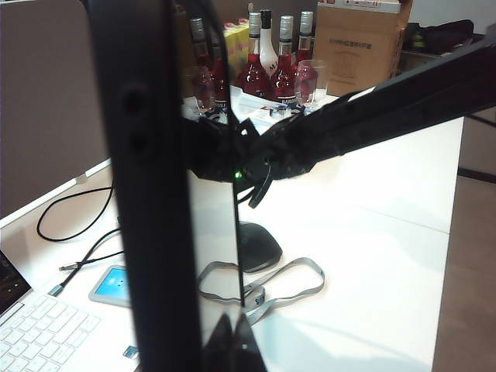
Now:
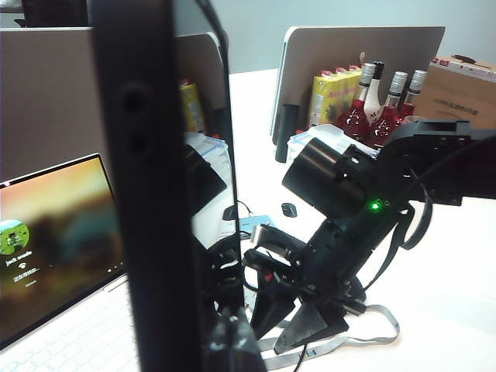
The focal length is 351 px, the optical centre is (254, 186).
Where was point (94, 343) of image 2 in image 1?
out of view
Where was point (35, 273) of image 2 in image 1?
out of view
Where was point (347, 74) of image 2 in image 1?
[237, 28]
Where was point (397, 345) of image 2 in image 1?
[324, 292]
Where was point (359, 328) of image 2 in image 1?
[285, 287]
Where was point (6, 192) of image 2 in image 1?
out of view
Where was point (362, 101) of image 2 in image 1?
[256, 55]
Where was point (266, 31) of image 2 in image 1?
hidden
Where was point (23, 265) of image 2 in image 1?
out of view
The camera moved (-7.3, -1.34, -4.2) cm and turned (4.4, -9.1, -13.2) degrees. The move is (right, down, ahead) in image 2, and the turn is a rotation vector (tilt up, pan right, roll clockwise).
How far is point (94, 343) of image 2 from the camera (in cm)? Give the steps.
Same point in image 1: out of view, so can't triangulate
Estimated depth ≈ 46.7 cm
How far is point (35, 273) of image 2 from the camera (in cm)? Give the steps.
Same point in image 1: out of view, so can't triangulate
Estimated depth ≈ 46.9 cm
